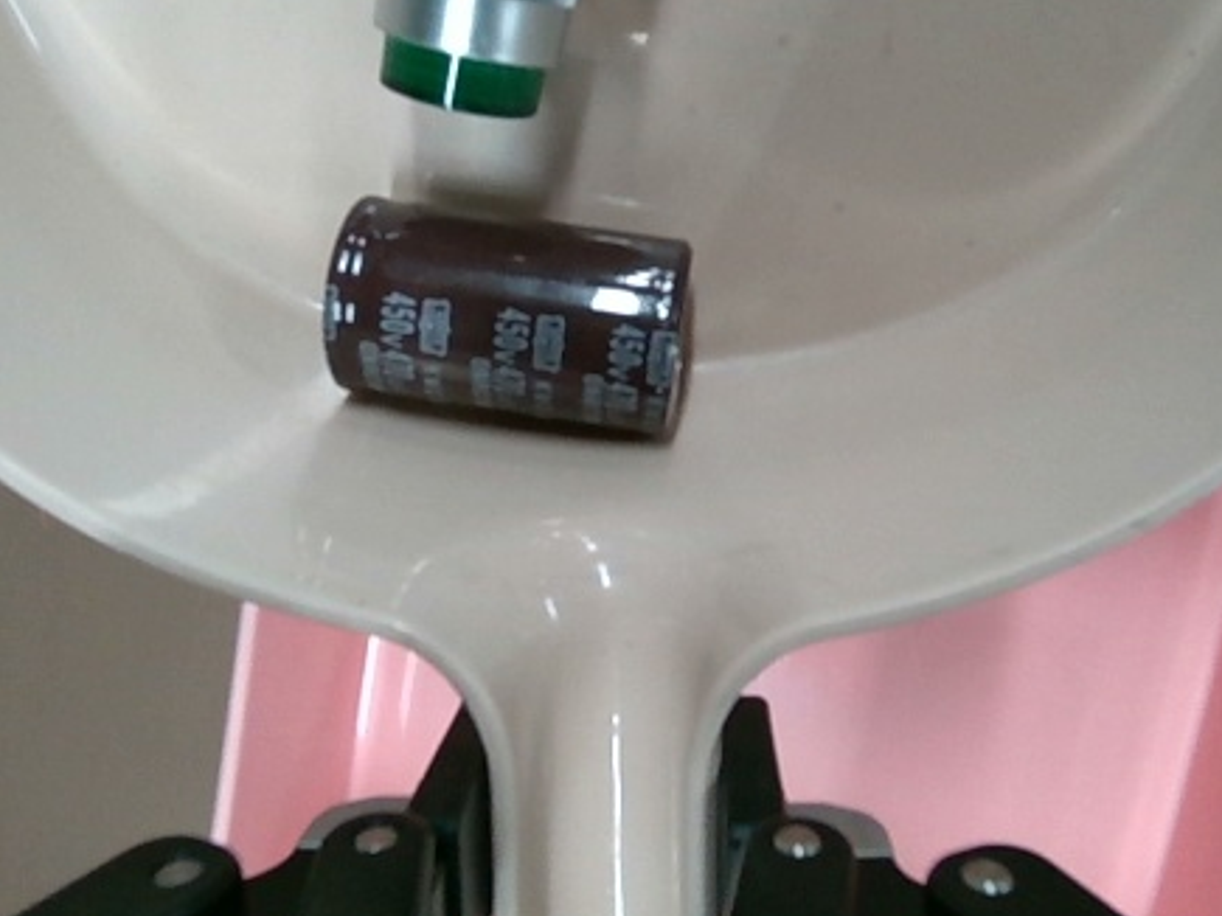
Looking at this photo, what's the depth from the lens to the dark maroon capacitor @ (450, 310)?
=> I'd say 155 millimetres.
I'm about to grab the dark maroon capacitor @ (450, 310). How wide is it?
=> Roughly 28 millimetres.
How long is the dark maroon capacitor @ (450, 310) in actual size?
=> 52 millimetres.
